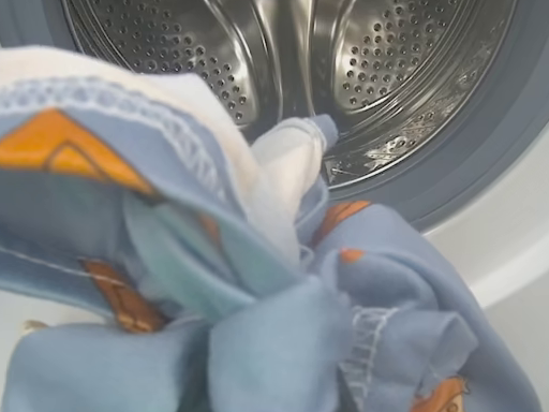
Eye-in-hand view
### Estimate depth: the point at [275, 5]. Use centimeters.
I'd say 57.8 cm.

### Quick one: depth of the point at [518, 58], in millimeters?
313 mm or so.

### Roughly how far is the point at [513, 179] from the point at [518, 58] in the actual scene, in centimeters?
Close to 7.6 cm.

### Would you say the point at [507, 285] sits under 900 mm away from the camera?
Yes

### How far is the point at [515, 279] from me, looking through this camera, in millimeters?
364 mm from the camera.

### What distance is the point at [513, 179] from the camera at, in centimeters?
About 33.8 cm from the camera.

